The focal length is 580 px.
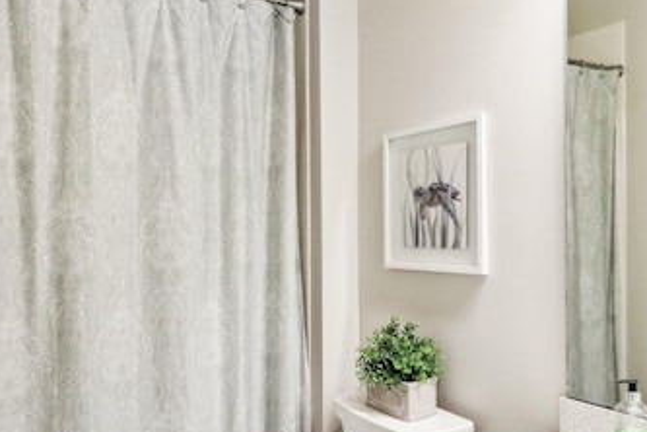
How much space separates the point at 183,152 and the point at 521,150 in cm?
90

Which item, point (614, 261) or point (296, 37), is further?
point (296, 37)

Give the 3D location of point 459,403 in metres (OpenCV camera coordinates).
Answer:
(0.35, 0.49, 1.53)

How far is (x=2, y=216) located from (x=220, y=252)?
578mm

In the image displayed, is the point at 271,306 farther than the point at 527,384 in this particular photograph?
Yes

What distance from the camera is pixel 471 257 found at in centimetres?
146

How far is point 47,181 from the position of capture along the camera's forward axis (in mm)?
1459

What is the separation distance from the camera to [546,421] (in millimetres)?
1294

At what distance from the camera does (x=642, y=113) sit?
3.67 ft

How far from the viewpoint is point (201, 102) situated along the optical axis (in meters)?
1.70

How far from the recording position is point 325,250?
5.94 ft

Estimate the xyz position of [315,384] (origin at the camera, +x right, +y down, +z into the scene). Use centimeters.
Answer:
(-3, 53, 184)

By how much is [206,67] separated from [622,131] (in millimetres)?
1116

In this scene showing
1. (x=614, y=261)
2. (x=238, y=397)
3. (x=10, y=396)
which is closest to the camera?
(x=614, y=261)

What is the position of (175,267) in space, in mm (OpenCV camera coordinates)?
(-416, 145, 1625)

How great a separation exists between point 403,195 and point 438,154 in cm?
19

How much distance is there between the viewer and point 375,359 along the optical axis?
1.53 m

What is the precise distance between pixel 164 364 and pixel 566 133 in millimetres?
1177

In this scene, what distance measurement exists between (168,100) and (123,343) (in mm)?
677

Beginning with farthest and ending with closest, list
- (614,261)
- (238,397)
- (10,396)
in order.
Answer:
(238,397), (10,396), (614,261)

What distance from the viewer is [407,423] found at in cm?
145

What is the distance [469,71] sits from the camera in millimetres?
1477

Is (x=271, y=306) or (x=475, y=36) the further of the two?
(x=271, y=306)
